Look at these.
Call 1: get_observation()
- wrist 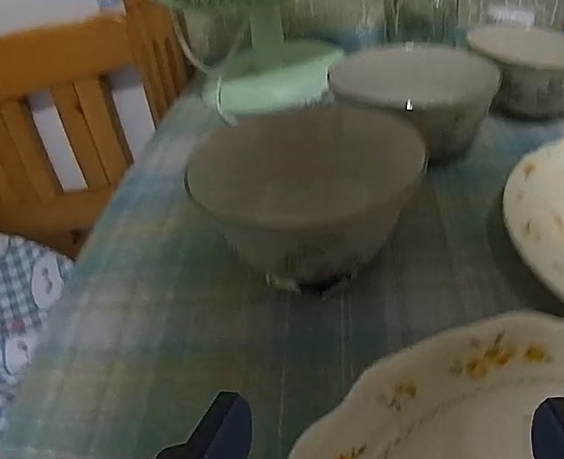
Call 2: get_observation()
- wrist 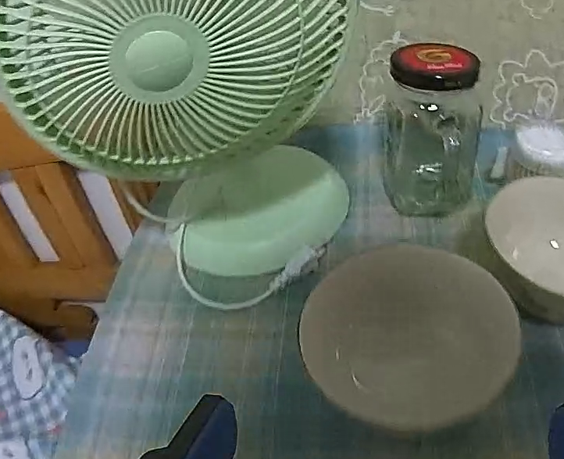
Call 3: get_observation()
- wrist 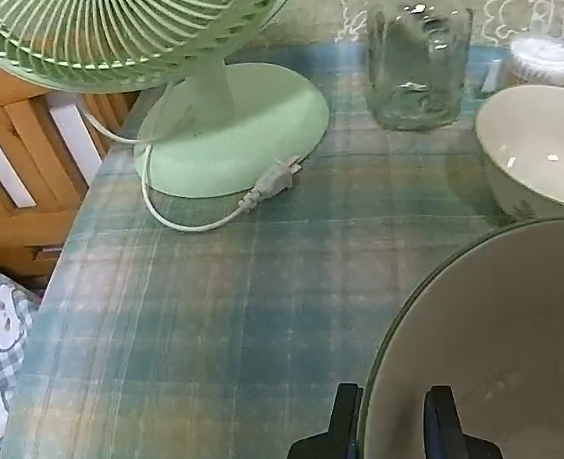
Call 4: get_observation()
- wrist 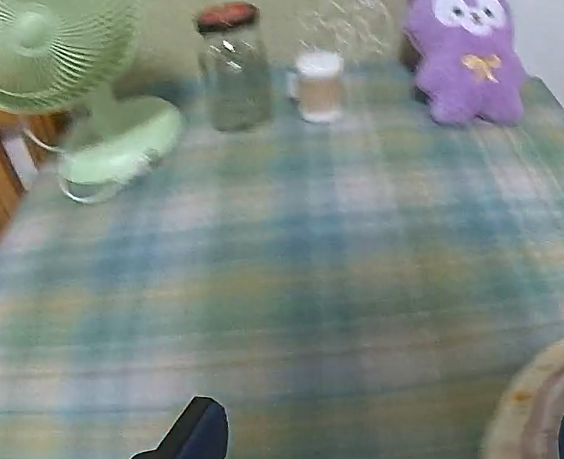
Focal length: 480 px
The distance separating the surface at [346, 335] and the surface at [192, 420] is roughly 259 millimetres.
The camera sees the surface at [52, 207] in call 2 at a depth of 625 millimetres.
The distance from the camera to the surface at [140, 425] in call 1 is 219 millimetres.
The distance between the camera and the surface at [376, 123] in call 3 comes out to 396 millimetres.
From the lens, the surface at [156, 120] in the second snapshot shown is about 257 millimetres away.
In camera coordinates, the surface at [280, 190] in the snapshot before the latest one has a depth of 353 millimetres.
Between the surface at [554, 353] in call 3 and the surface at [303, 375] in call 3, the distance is 156 millimetres.
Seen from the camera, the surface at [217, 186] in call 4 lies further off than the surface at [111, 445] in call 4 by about 195 millimetres.
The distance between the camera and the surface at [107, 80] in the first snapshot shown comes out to 666 millimetres.
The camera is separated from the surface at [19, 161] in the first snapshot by 750 millimetres.
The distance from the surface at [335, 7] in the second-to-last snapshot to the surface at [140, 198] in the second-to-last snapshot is 261 millimetres.
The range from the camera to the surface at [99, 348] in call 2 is 365 millimetres.
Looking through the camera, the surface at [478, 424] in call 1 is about 172 millimetres away.
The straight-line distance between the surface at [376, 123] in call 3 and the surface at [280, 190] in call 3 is 109 millimetres.
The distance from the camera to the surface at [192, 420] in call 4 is 101 millimetres.
